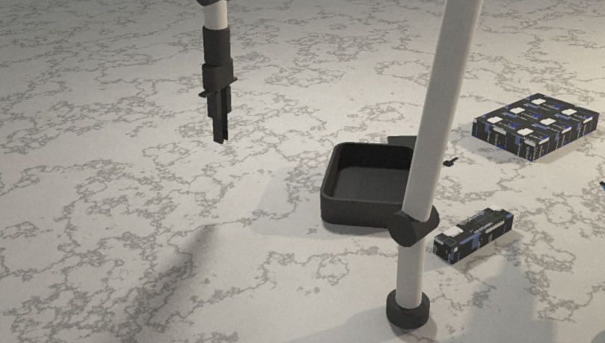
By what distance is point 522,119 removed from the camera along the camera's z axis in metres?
1.460

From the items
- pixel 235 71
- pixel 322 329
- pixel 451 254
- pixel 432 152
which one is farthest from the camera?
pixel 235 71

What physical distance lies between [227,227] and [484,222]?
524 mm

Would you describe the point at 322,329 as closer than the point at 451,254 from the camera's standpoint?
Yes

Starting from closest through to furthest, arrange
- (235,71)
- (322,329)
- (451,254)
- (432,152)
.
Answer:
1. (432,152)
2. (322,329)
3. (451,254)
4. (235,71)

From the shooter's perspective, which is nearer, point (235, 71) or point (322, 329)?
point (322, 329)

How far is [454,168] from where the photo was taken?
4.452ft

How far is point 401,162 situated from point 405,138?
0.149 metres

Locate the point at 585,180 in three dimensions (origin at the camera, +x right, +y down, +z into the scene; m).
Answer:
(0.650, 0.020, 1.284)

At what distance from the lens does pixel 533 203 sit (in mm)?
1210

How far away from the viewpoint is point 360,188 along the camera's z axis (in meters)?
1.288

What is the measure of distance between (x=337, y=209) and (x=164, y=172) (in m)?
0.490

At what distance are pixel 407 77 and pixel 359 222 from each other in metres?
0.880

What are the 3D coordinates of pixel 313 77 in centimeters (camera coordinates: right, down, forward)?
(3.7, -32.4, 193.6)

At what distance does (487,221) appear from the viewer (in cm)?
109.7

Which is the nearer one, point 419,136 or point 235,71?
point 419,136

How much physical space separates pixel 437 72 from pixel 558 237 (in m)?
0.596

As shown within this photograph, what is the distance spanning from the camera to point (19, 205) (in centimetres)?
130.0

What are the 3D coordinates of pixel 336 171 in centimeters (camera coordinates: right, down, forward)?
(8.4, -0.1, 136.4)

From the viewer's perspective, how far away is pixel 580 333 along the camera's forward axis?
2.915 feet

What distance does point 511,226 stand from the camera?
1126 mm

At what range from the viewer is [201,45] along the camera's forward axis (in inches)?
91.11

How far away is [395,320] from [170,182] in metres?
0.687
